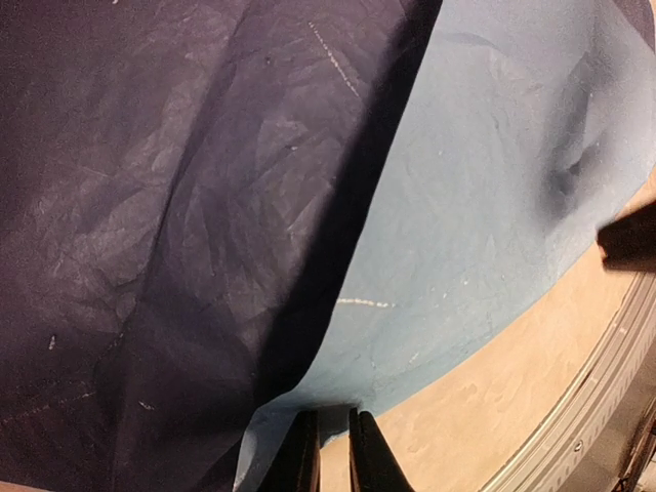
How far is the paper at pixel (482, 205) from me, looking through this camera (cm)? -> 11 centimetres
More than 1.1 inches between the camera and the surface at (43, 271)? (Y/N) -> Y
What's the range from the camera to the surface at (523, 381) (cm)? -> 14 centimetres
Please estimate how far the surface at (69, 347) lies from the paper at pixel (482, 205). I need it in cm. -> 12 centimetres
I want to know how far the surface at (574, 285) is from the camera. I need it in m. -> 0.15 metres
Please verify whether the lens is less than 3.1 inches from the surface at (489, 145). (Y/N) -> N
